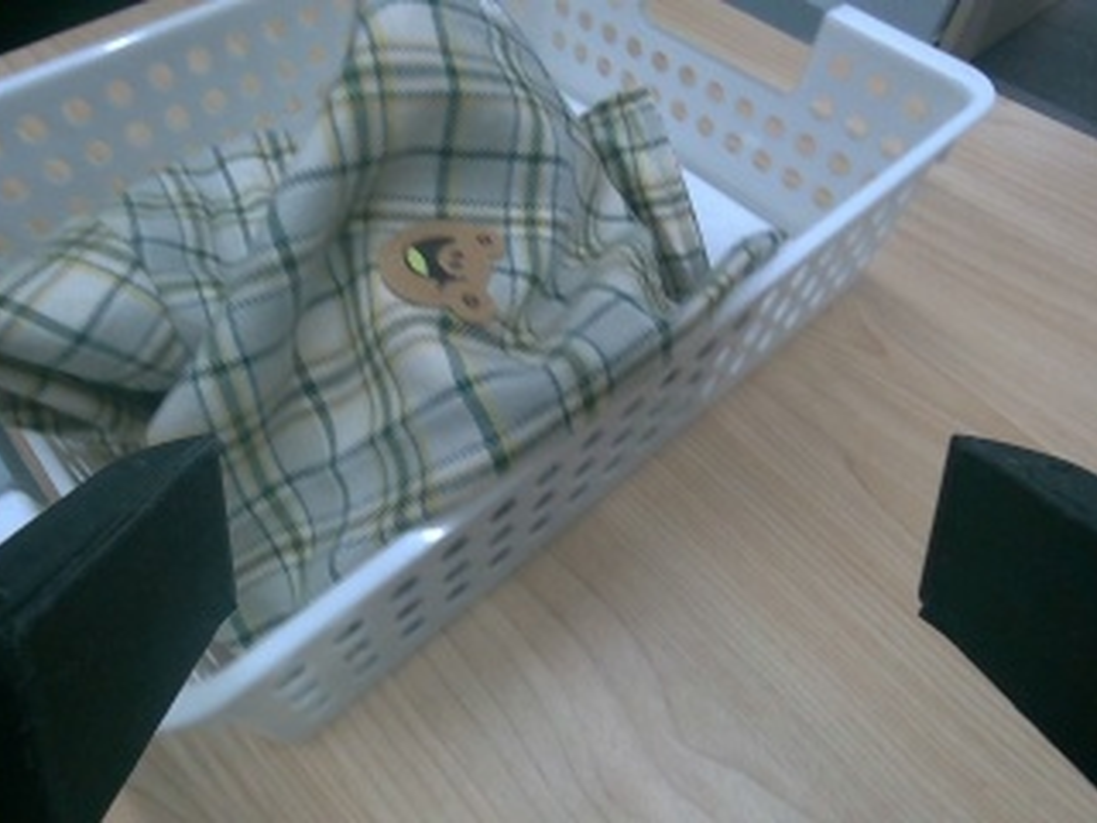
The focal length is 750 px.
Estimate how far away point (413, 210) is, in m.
0.169
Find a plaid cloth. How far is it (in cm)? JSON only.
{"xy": [135, 348], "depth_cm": 17.1}
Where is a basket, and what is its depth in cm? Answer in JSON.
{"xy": [807, 156], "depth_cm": 28.4}
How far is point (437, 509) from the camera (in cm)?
14.2
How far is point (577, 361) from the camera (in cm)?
14.2
